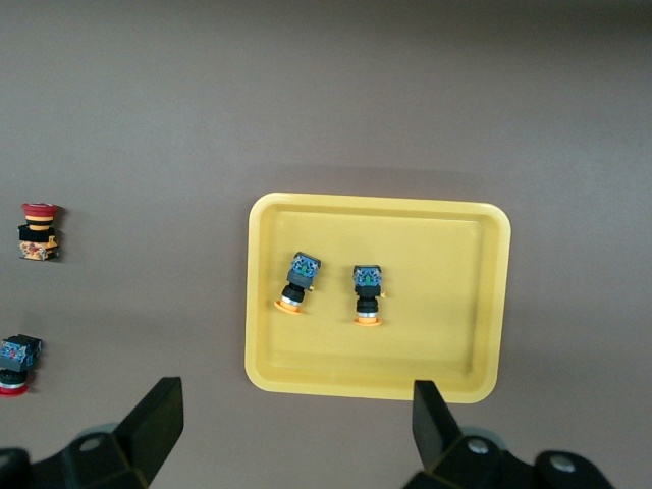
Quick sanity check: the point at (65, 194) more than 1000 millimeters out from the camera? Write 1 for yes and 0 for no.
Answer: 0
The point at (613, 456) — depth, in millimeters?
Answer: 545 millimeters or so.
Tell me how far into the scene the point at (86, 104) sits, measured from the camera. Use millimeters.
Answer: It's 528 millimeters away.
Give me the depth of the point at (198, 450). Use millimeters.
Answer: Its depth is about 570 millimeters.
